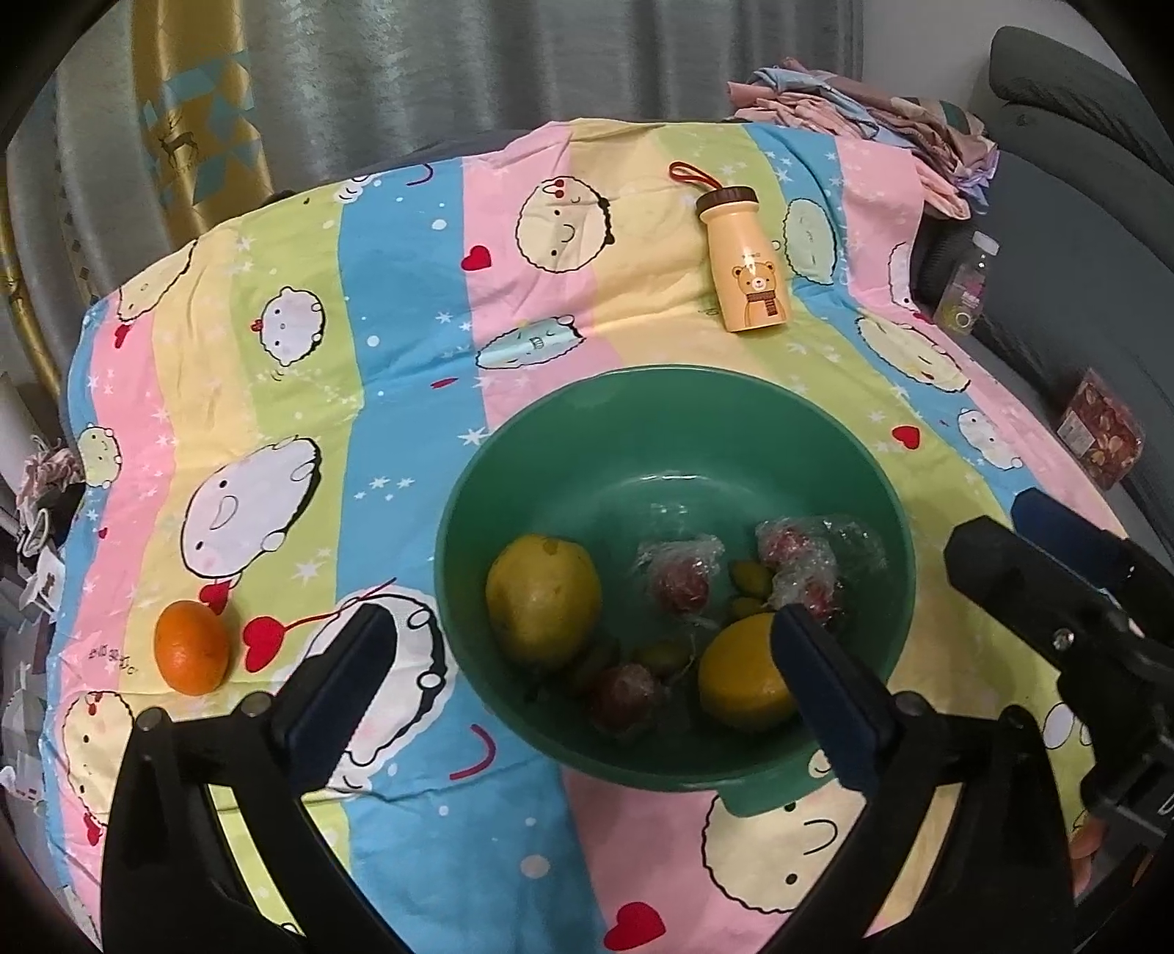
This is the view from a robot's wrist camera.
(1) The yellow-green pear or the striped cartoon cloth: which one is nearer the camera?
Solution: yellow-green pear
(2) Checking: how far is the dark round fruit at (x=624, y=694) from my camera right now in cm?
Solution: 17.7
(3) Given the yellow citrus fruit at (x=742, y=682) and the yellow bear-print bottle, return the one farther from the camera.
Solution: yellow bear-print bottle
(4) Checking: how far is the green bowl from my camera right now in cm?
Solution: 24.6
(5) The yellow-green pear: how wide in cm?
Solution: 5.5
